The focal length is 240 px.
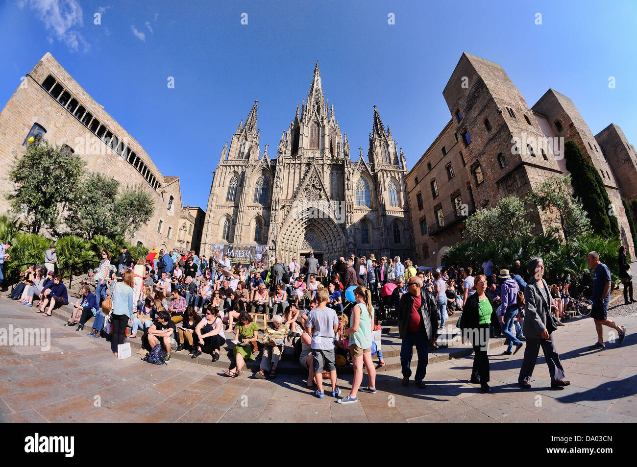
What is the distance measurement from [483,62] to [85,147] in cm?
3132

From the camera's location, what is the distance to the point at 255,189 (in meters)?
29.7

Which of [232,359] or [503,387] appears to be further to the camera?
[232,359]

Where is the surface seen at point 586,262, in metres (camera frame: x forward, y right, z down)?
(8.41, 9.56, 1.05)

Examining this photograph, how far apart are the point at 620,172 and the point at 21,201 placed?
40.8 m

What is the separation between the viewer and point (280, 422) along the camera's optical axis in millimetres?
2662

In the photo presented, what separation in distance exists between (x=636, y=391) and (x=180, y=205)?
33186 millimetres

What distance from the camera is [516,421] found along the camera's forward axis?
2.43 m

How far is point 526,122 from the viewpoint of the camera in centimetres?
1594

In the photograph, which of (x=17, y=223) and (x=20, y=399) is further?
(x=17, y=223)

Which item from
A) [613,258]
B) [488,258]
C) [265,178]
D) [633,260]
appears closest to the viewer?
[613,258]

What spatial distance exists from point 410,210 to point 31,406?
97.5ft

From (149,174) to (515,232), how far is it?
3188 cm

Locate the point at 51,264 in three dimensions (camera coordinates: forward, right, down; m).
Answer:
(9.28, -10.50, 1.23)

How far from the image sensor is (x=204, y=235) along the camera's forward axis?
2673 centimetres

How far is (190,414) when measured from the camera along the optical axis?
2775 millimetres

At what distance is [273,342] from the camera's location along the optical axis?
14.7ft

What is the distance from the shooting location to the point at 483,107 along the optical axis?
16.7 m

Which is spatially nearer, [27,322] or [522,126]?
[27,322]

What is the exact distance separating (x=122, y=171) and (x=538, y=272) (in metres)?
28.3

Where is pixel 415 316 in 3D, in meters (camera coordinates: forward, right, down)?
(3.72, 1.53, 1.31)

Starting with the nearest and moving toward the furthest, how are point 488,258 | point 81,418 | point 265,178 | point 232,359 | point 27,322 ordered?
point 81,418, point 232,359, point 27,322, point 488,258, point 265,178

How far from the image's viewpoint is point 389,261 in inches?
455
